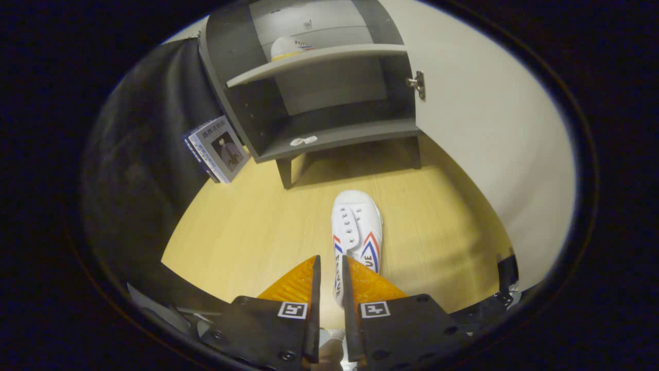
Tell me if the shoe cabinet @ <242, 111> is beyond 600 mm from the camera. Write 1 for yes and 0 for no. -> 0
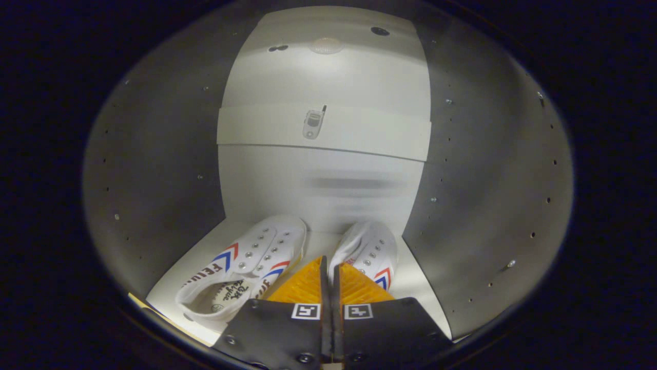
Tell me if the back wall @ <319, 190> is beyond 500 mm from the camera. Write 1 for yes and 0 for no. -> 0
